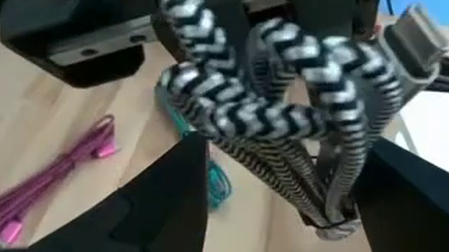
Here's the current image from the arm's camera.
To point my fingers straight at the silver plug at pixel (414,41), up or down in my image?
Up.
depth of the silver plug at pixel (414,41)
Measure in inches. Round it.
3 in.
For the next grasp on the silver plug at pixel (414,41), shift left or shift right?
Right.
